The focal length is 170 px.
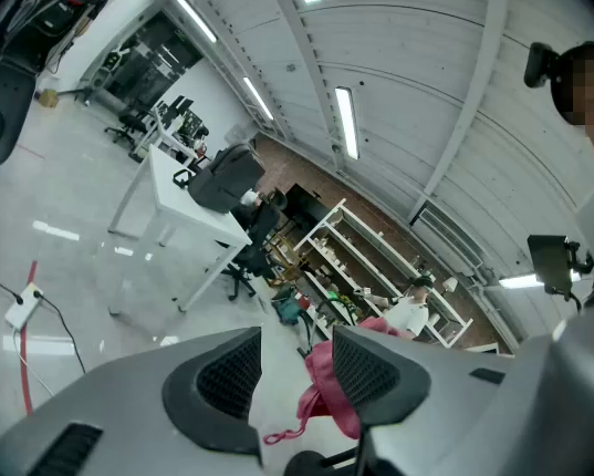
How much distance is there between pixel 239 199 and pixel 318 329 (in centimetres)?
256.4

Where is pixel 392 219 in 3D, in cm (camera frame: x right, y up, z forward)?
(205.4, 41.2, 333.6)

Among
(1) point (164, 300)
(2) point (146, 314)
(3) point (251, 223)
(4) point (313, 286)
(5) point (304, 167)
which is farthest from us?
(5) point (304, 167)

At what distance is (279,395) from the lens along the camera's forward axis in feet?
3.423

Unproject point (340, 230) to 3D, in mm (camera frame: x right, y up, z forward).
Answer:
(960, 165, 3660)

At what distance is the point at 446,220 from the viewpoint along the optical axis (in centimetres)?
214.4

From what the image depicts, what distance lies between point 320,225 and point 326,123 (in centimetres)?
191.4

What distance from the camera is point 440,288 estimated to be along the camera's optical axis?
2.586m

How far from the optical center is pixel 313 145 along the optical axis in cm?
446.3

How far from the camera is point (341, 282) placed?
3.245 metres

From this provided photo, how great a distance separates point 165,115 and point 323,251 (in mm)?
3506

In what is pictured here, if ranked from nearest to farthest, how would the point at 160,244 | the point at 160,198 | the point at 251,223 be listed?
the point at 160,198 → the point at 160,244 → the point at 251,223

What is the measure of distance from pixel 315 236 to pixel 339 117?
2317 millimetres

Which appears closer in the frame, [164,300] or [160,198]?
[160,198]

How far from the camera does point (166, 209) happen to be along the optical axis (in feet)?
1.794

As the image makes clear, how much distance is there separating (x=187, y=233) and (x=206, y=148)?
2.075 metres

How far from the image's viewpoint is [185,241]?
5.835 feet

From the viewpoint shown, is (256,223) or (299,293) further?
(299,293)

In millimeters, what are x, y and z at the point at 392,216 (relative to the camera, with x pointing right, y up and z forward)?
(2011, 474, 3264)

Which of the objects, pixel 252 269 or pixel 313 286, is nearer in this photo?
pixel 252 269

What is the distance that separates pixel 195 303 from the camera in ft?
4.051

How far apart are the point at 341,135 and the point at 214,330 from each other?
12.211 ft

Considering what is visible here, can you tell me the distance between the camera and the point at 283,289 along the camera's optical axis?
232.3 centimetres
